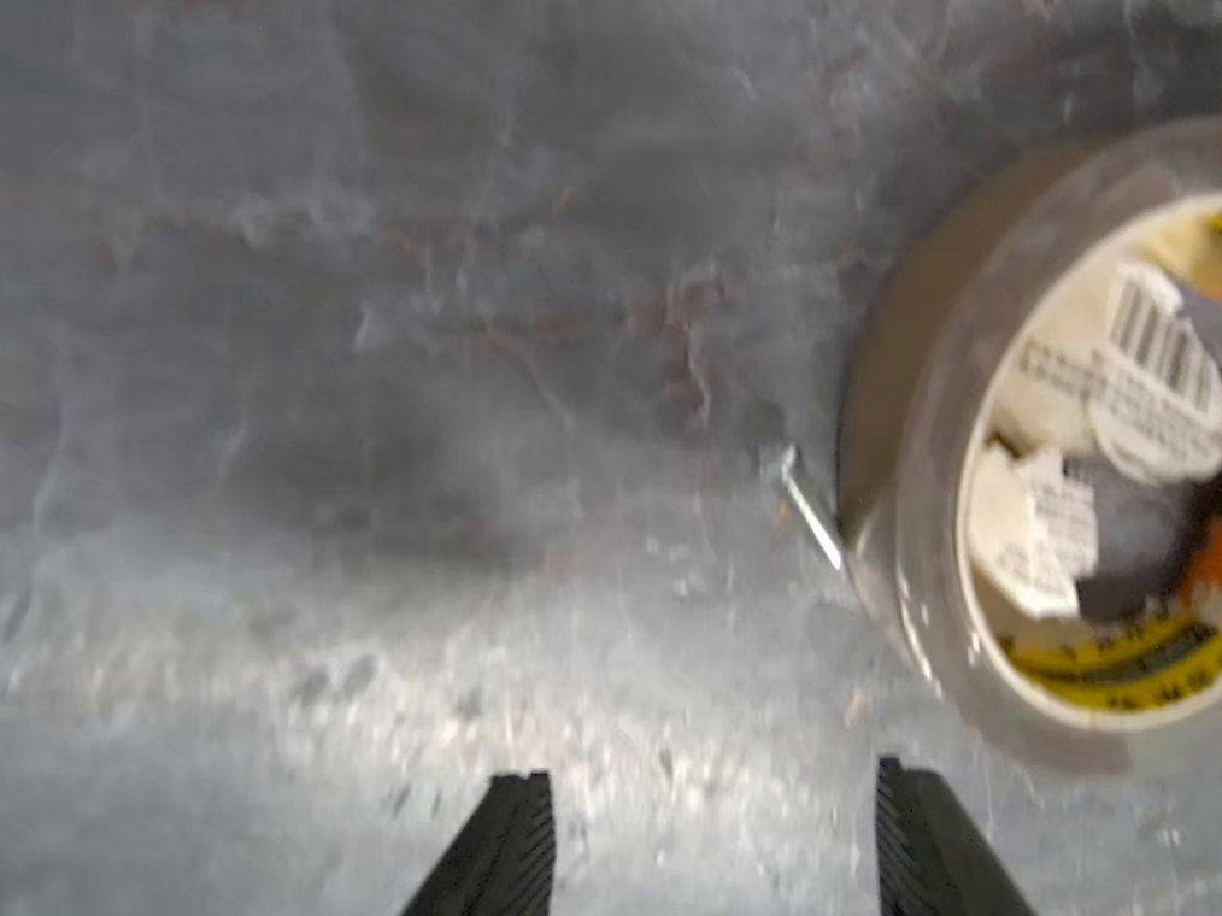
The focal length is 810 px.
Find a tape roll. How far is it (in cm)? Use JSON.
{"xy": [1153, 688], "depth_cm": 13.8}
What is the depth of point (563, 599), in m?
0.122
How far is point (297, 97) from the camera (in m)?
0.099
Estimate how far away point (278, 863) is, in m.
0.119
